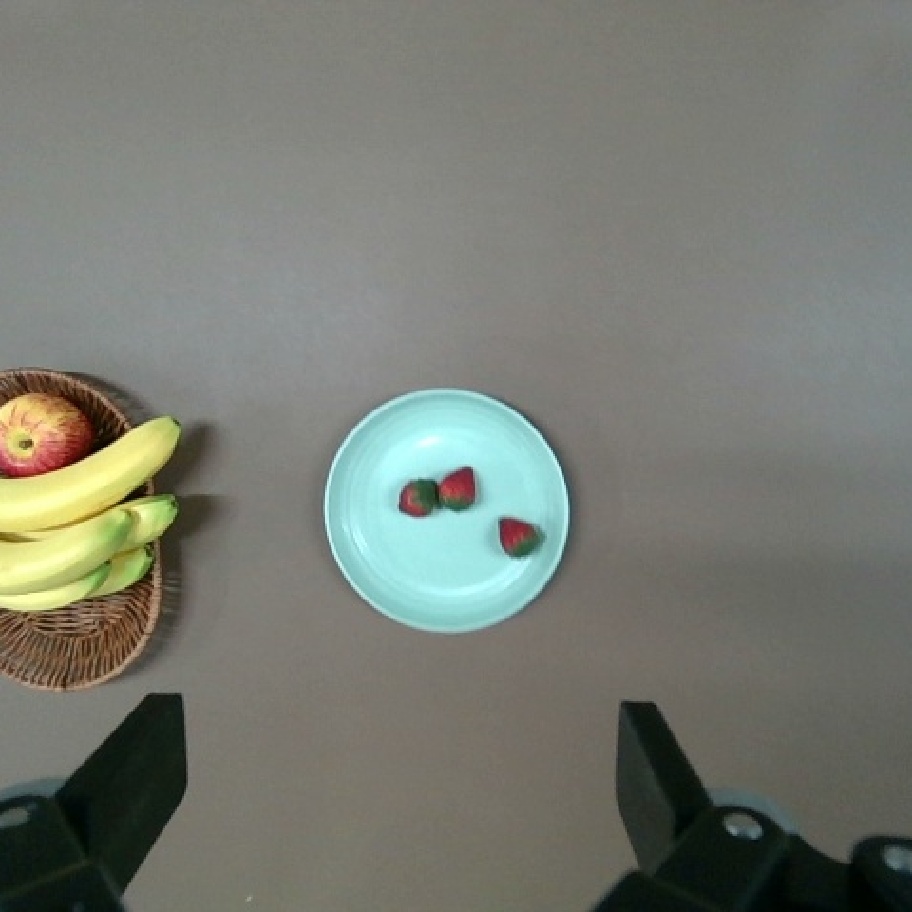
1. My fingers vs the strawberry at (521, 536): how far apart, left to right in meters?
0.067 m to the right.
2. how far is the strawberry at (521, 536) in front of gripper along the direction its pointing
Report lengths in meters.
0.416 m.
